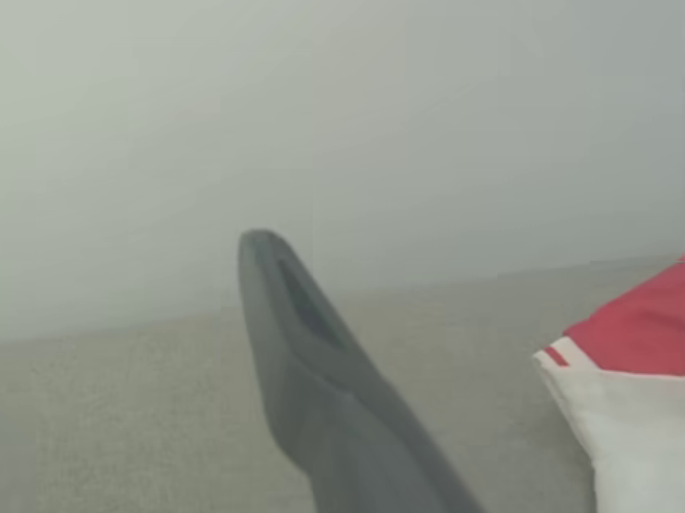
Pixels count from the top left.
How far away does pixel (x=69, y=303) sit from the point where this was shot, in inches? ~25.6 inches.
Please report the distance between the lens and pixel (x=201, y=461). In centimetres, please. ~34.7 centimetres.
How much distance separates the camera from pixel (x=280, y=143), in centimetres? ~65.2 centimetres.
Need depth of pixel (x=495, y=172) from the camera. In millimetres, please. ~731 millimetres.
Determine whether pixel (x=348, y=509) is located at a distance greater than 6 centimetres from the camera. Yes.
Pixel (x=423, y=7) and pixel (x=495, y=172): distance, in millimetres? ~175 millimetres.
